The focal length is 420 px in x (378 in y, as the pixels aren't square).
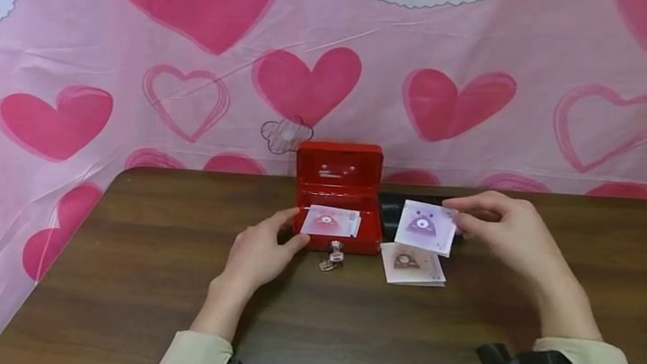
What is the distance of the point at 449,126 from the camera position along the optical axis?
656 mm

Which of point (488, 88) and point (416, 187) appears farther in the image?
point (416, 187)

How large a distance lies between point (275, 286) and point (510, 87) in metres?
0.45

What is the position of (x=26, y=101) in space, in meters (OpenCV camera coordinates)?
(-0.400, -0.118, 0.502)

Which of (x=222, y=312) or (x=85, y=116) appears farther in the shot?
(x=85, y=116)

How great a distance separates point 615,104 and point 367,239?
39.5 centimetres

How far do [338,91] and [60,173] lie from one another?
44.8cm

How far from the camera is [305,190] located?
0.68 meters

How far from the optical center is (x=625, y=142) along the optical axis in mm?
670

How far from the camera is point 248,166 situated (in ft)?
2.46

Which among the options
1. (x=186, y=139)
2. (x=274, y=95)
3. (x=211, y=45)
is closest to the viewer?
(x=211, y=45)

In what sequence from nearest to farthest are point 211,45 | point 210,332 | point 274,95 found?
point 210,332
point 211,45
point 274,95

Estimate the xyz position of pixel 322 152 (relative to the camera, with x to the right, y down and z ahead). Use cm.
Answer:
(-0.2, -5.0, 63.6)

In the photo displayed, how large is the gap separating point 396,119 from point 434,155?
100 mm

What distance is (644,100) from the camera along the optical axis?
0.62 m

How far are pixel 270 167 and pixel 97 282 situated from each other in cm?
33.6

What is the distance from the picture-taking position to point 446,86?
1.982ft

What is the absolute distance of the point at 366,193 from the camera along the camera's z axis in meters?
0.67

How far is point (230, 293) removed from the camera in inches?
18.53

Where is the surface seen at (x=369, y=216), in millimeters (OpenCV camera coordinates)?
(68, 56, 670)

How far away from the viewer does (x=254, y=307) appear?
0.55 meters

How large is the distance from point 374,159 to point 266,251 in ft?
0.74

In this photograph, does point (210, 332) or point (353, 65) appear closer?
point (210, 332)
